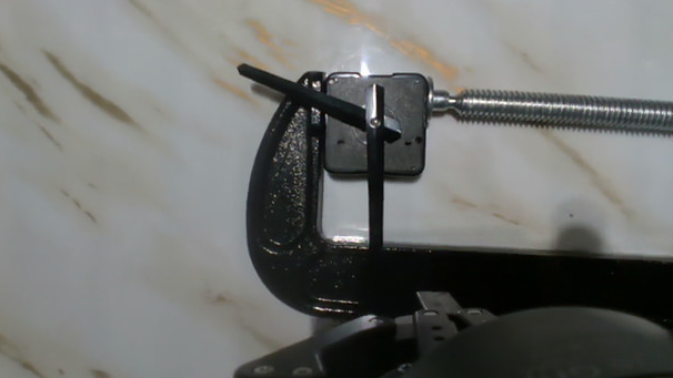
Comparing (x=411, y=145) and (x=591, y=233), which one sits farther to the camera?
(x=591, y=233)

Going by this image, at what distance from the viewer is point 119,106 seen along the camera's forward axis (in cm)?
30.2

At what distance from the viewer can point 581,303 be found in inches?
10.98

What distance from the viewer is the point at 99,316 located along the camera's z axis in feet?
1.000

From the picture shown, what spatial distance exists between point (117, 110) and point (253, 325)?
0.151 metres

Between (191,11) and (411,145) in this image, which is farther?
(191,11)

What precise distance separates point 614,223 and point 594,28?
113 millimetres

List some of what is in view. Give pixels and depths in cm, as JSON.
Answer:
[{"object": "small black square clock movement", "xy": [347, 138], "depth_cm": 27.0}, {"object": "black C-clamp", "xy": [282, 214], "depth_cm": 28.5}]

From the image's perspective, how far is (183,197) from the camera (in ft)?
0.989

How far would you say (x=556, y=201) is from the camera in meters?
0.291

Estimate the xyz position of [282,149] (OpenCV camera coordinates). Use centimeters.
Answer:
(-3.0, -2.2, 28.2)

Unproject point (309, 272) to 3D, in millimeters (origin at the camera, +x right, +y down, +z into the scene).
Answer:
(-15, 47, 286)

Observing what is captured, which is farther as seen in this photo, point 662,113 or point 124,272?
point 124,272

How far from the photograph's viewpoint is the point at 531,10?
11.33 inches

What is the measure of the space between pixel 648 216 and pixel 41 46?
0.370 meters

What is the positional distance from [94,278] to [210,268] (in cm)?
6.9

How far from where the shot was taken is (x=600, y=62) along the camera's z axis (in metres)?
0.286

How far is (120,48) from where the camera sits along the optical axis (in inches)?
11.87
